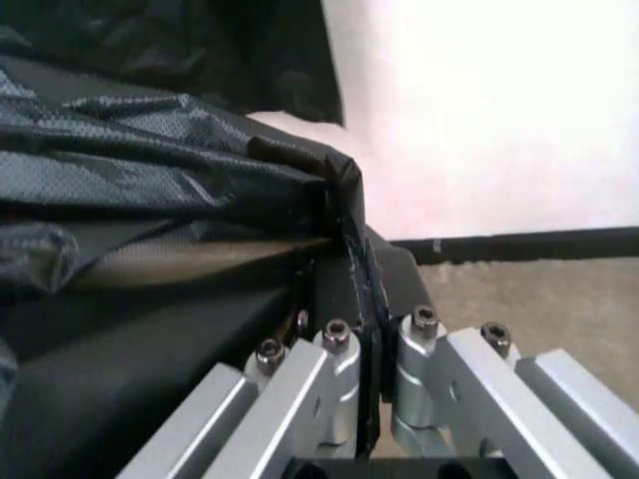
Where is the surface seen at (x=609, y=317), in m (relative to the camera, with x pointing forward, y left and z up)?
(0.469, -0.426, -0.085)

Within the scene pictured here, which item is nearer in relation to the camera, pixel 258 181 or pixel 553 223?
pixel 258 181

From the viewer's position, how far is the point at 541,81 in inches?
13.39

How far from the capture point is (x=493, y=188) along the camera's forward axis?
452 millimetres

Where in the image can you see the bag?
(150, 181)

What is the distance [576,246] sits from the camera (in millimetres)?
500

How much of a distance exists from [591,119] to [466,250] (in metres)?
0.225

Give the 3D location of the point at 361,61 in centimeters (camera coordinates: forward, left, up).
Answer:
(35.7, -4.9, 14.8)

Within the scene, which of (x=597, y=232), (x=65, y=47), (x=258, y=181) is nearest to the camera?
(x=258, y=181)

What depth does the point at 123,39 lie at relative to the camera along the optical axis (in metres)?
0.312

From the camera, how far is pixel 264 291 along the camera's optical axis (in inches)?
4.54

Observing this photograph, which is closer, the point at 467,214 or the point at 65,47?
the point at 65,47

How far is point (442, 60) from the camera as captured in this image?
1.123 feet

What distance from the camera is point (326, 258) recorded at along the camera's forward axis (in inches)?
4.85

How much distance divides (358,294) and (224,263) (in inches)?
1.81

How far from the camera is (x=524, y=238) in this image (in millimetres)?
510

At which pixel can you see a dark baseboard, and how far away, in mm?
(539, 245), 512 mm

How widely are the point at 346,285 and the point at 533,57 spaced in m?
0.336

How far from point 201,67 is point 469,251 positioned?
457 millimetres
